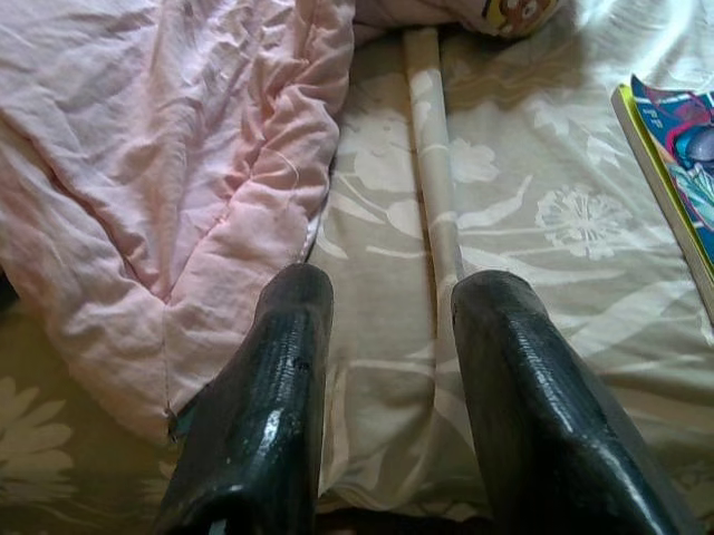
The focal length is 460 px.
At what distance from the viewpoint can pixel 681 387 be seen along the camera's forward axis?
0.798 ft

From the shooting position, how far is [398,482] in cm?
23.8

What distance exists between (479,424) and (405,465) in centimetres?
16.7

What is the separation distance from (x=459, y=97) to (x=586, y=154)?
10.1 centimetres

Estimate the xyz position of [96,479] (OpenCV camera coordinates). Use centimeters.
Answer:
(-13.5, 11.0, 23.0)

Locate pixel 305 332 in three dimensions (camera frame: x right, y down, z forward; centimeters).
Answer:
(-0.8, 1.0, 7.1)

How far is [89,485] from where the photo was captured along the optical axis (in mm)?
231

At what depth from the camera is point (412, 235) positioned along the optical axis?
265 millimetres

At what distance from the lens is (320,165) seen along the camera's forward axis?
0.907 ft

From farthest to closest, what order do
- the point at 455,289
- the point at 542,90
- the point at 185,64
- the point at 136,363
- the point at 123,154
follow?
the point at 542,90
the point at 185,64
the point at 123,154
the point at 136,363
the point at 455,289

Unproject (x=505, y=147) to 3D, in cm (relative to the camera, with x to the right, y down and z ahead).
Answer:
(10.4, -8.4, 31.9)

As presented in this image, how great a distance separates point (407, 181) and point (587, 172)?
13.1cm

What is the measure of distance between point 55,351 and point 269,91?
0.187 m

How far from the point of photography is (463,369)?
96mm

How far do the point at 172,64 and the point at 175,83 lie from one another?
13 mm

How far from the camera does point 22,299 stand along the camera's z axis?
19.5cm

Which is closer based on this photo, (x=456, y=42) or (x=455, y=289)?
(x=455, y=289)

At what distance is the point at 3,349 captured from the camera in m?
0.221

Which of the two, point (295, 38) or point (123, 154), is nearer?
point (123, 154)

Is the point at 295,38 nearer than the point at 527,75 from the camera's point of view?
Yes

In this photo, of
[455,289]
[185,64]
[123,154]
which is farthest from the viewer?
[185,64]

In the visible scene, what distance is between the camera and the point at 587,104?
352 millimetres

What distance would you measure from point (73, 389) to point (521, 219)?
0.878 feet
